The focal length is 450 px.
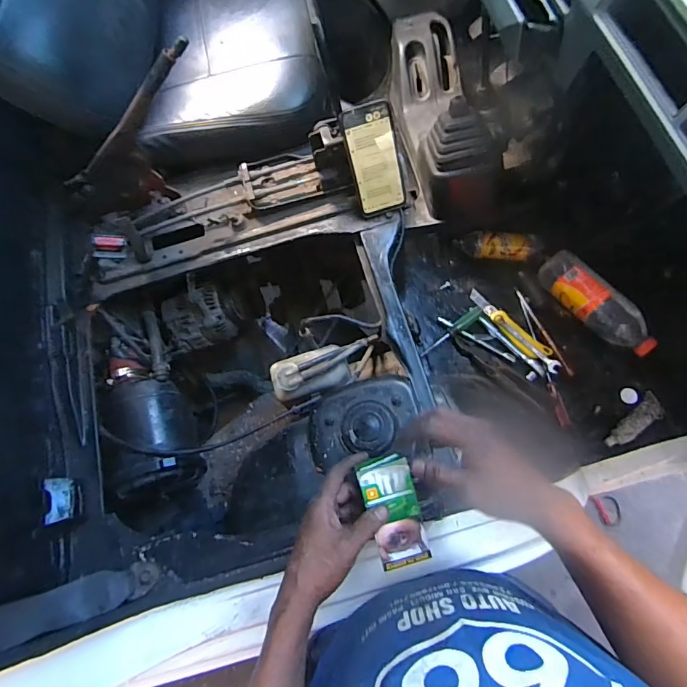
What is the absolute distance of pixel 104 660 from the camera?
0.501 metres

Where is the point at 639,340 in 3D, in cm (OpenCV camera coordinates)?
(54.6, -0.6, 83.2)

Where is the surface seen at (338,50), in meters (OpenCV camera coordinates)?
(-0.011, -0.661, 1.016)

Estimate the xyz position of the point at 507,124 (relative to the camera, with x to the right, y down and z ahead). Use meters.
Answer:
(0.351, -0.469, 0.963)

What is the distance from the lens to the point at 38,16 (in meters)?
0.630

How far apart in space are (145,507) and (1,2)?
31.83 inches

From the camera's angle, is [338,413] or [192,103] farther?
[192,103]

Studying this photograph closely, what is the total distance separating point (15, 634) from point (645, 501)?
1463mm

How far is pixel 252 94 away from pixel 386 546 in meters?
0.730

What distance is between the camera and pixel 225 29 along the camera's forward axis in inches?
30.74

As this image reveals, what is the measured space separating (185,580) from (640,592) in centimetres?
52.6

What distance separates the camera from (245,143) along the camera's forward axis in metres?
0.775

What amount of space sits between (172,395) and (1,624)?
1.278 feet

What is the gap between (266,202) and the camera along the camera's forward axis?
30.12 inches

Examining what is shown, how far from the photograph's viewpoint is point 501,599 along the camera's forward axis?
1.273ft

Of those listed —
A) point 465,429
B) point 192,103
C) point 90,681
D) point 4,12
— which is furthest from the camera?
point 192,103

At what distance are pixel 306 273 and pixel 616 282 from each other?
69.0 cm

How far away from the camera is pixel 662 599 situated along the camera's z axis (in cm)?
37.2

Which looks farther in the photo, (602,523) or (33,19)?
(602,523)

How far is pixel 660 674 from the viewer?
359 millimetres

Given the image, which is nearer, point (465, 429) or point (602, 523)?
point (465, 429)

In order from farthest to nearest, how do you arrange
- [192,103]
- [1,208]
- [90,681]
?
[192,103], [1,208], [90,681]

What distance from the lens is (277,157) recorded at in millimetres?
783
